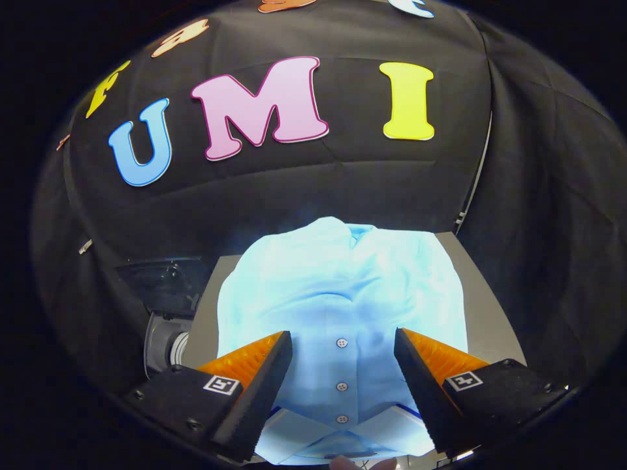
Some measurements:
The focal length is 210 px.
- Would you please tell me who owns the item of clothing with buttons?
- I'm sorry, but I can't tell who owns it from the photo.
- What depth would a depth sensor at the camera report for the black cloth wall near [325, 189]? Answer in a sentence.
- The camera is 0.612 m from the black cloth wall near [325, 189].
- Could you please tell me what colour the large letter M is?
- It is pink.
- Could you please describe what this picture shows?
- A fisheye view shows a gripper with orange-lined fingers in front of a light blue buttoned garment on a grey surface, with a black cloth backdrop decorated with colourful letters behind it.
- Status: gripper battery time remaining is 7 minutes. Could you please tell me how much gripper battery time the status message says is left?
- 7 minutes.
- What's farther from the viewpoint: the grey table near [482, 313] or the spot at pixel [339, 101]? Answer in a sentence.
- That's the spot at pixel [339, 101].
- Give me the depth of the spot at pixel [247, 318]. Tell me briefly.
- 0.175 m.
